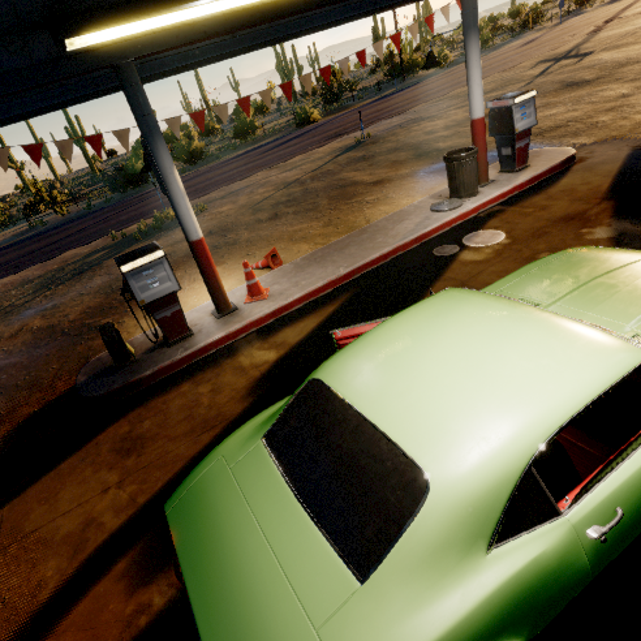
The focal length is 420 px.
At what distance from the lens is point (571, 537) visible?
2226mm

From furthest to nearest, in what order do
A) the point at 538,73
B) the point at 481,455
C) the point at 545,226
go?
the point at 538,73 → the point at 545,226 → the point at 481,455

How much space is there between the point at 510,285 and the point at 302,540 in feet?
10.1

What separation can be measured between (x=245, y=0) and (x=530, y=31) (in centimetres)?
4499

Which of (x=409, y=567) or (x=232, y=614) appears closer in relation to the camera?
(x=409, y=567)

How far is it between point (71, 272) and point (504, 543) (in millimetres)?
13499

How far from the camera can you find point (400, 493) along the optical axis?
7.13 feet

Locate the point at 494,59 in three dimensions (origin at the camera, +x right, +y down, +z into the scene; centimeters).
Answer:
(1128, -1717, 2797)

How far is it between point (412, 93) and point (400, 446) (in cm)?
2751

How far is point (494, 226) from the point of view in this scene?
25.7ft

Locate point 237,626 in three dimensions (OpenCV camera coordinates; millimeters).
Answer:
(-432, 1564, 2155)

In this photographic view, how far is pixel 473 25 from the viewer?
306 inches

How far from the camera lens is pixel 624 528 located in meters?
2.38

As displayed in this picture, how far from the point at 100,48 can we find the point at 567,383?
6.12 metres

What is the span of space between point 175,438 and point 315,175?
1154 cm

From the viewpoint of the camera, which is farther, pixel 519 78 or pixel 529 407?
pixel 519 78

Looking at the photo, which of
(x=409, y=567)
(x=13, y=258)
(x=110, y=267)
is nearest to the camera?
(x=409, y=567)

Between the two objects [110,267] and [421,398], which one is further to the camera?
[110,267]

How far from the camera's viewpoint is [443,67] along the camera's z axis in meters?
32.6

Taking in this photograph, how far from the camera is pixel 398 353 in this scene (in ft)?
9.48

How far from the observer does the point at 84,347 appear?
25.6 ft

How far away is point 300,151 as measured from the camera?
18631 mm

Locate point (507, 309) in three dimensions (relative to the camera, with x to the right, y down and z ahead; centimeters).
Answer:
(130, -8, 306)
